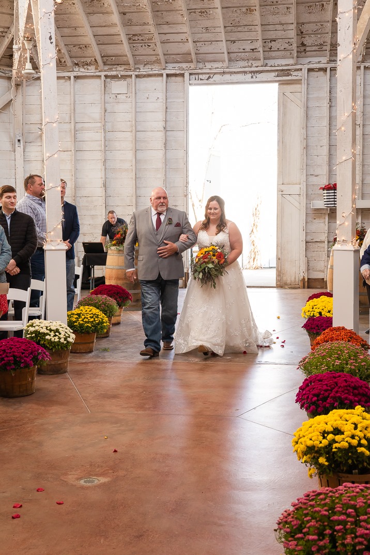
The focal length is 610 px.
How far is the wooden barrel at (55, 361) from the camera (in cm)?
570.3
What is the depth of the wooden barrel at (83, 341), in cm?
668.0
